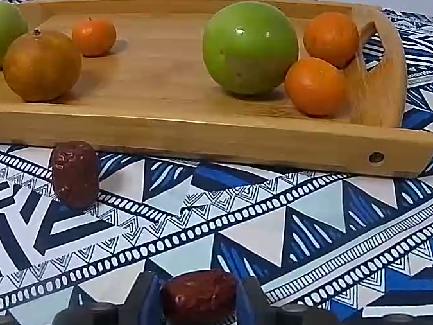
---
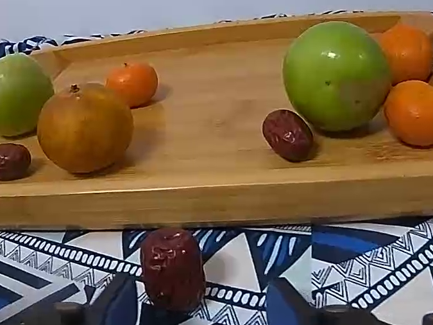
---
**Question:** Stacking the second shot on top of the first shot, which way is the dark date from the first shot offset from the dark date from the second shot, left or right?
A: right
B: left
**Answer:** B: left

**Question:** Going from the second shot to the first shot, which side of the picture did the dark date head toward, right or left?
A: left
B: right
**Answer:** A: left

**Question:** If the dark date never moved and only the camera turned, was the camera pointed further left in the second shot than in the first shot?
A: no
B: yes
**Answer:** B: yes

